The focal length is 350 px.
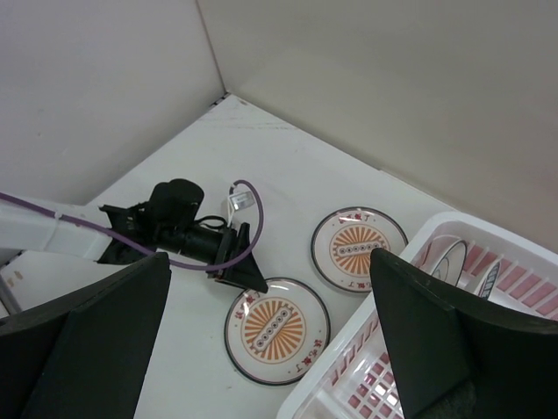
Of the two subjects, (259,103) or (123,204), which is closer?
(123,204)

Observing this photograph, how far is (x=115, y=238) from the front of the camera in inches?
18.52

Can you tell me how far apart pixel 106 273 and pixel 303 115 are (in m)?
0.552

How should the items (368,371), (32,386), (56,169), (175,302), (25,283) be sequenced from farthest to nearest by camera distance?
(56,169) → (25,283) → (175,302) → (368,371) → (32,386)

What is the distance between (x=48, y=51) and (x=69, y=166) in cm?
25.0

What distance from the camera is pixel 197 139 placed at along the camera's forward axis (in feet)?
2.904

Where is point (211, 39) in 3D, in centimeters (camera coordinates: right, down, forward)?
(-16.8, -42.6, 86.8)

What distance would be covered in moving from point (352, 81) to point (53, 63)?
57.2cm

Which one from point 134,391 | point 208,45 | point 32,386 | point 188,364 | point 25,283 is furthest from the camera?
point 208,45

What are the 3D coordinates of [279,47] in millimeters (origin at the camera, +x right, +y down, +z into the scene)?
(1, -336, 720)

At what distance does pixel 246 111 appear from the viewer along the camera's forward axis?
3.021 feet

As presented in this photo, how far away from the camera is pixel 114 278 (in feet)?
0.358

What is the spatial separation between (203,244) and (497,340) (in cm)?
50.4

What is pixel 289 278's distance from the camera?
634 millimetres

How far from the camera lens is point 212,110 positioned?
945mm

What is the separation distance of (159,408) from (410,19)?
69.9 cm

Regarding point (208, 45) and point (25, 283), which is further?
point (208, 45)

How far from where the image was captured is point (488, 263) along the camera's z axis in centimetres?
52.1

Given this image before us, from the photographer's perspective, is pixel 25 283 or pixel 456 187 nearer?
pixel 456 187

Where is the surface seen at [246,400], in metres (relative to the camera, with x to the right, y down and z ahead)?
(-0.051, 0.296, 0.534)

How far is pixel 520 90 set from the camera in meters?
0.452

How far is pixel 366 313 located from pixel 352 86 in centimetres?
42.4

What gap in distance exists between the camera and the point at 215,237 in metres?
0.548
